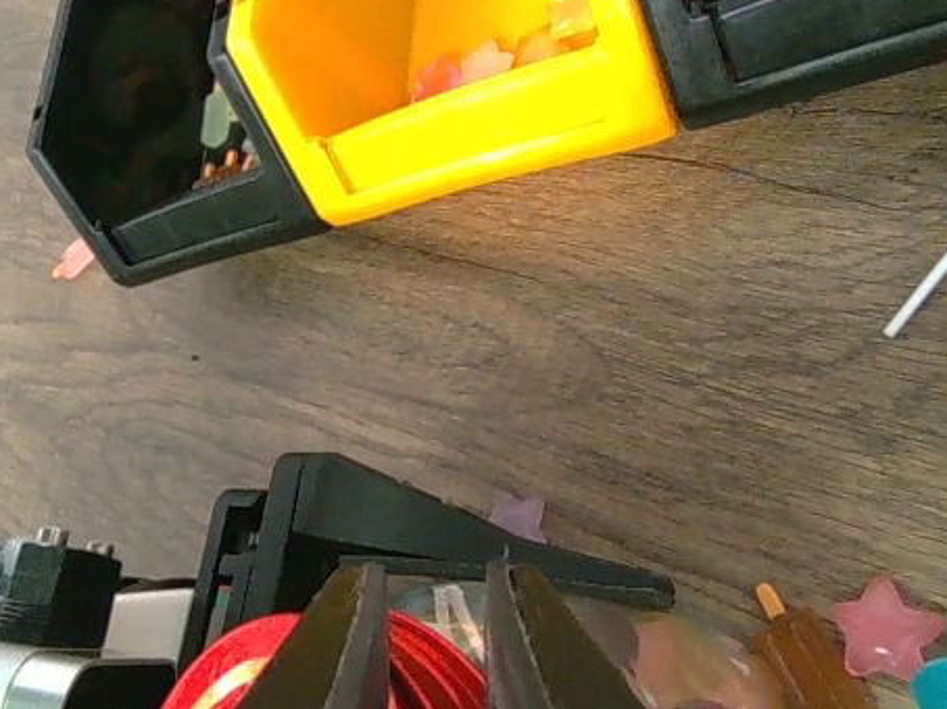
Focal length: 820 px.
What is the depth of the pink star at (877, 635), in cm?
17.8
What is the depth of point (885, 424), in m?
0.186
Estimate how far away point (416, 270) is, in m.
0.287
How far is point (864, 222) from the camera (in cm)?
20.2
